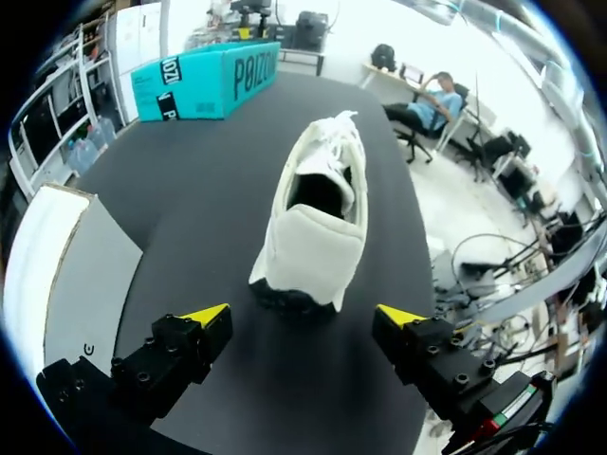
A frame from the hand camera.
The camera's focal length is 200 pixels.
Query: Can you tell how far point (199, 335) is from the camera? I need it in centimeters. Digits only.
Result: 7.3
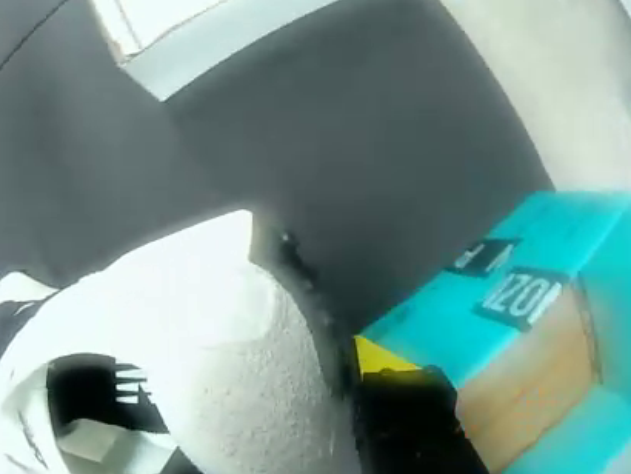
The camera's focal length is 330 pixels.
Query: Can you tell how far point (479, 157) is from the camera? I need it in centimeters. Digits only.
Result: 32.1
